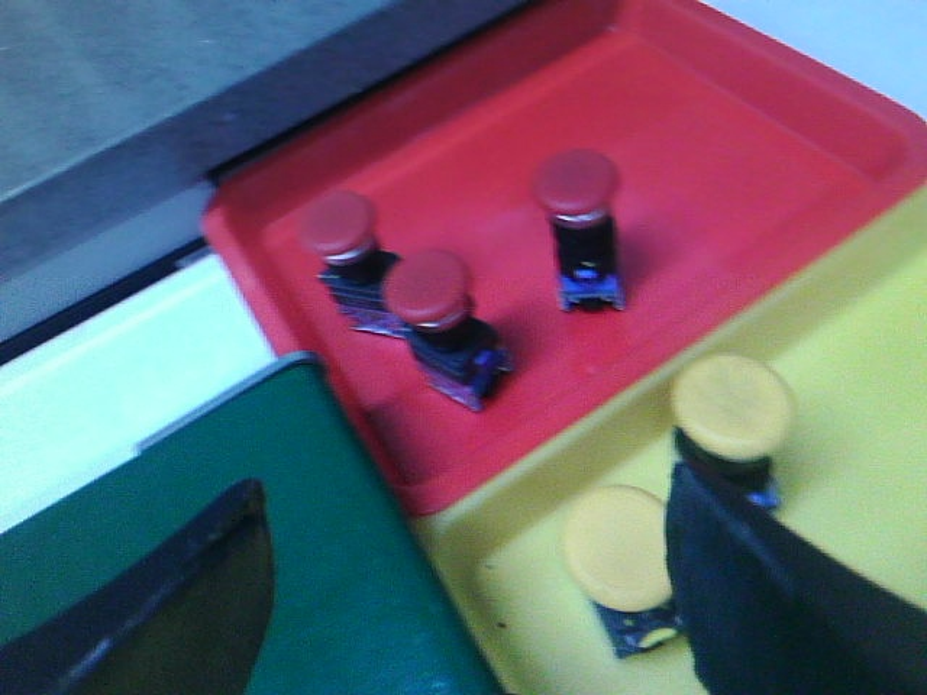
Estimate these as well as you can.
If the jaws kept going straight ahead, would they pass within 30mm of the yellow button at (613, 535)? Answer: no
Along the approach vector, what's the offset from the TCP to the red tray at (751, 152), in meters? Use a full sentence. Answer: Counting only the direction the gripper points, the red tray at (751, 152) is ahead of the jaw tips by 0.308m.
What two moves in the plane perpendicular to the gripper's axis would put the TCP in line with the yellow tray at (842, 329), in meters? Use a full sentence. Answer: The in-plane displacement from the gripper axis to the yellow tray at (842, 329) amounts to 0.170m to the right and 0.043m down.
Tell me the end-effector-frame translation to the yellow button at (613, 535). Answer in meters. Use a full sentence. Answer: Using the gripper's own axes, the move from the fingertips to the yellow button at (613, 535) is 0.043m to the right, 0.064m down and 0.084m forward.
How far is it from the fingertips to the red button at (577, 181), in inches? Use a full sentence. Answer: The red button at (577, 181) sits 8.5in from the gripper's fingertips.
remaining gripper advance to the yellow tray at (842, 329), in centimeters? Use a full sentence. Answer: For the fingertips to be even with the yellow tray at (842, 329), the arm must advance 21.0cm.
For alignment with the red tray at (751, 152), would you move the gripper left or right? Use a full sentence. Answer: Aligning the TCP with the red tray at (751, 152) requires a shift to the right.
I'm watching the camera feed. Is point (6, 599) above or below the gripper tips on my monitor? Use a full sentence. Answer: In the photo, point (6, 599) is below the gripper tips.
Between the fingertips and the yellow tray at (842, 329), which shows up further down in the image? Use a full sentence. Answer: The fingertips are further down in the image.
